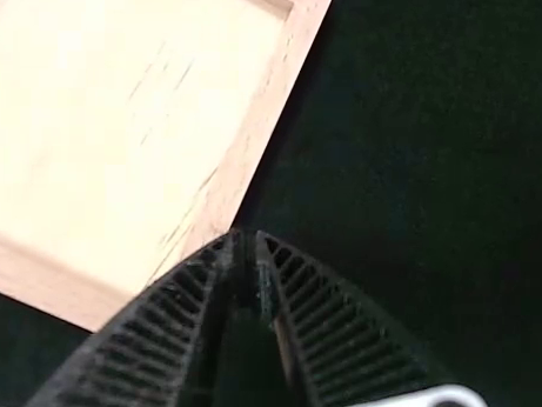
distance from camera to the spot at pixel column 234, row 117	0.161 metres
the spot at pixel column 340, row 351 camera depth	0.094 metres
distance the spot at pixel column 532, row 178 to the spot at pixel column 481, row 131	0.024 metres
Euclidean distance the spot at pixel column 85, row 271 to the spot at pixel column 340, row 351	0.084 metres
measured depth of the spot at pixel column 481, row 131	0.178 metres
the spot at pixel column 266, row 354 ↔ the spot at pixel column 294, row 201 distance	0.045 metres
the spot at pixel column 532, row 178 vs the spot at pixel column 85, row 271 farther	the spot at pixel column 532, row 178
